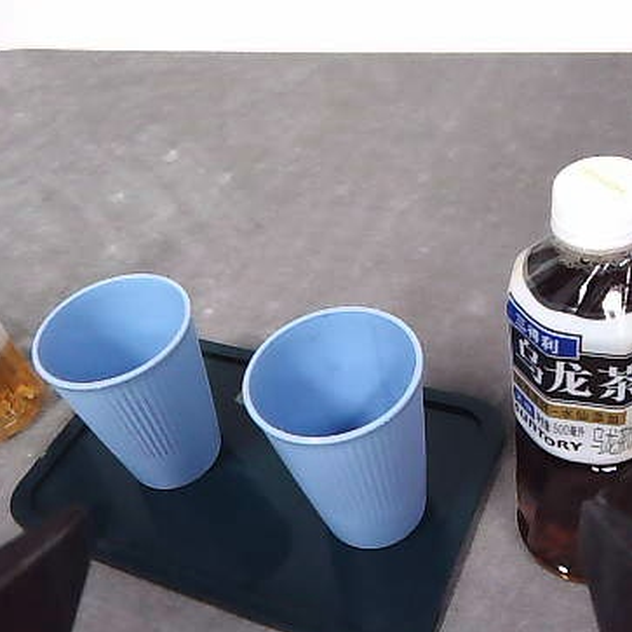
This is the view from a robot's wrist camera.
Operator: I need to know whether the bottle at pixel (596,298) is less than 39cm from the hand's fingertips.
(A) No
(B) Yes
Robot: B
Operator: fingertips to the dark tray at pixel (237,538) under 10cm?
(A) No
(B) Yes
Robot: A
Operator: How far away along the pointing direction is the blue cup at pixel (117,347) from the gripper fingertips?
(A) 30.9cm
(B) 19.0cm
Robot: A
Operator: need to line the fingers up with the blue cup at pixel (117,347), which way, left or right?
(A) right
(B) left
Robot: B
